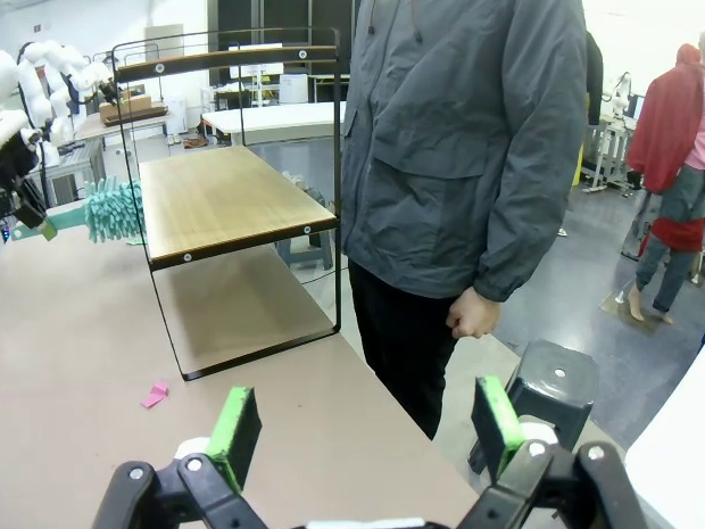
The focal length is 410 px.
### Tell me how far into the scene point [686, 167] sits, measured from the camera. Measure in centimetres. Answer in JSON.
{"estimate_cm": 144.1}

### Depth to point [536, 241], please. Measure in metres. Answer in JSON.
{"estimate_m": 0.487}

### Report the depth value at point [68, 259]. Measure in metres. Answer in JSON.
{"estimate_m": 0.682}

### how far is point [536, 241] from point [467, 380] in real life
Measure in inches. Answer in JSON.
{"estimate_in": 45.5}

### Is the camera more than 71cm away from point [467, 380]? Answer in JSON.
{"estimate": true}

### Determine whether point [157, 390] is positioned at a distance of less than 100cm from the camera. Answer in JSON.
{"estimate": true}

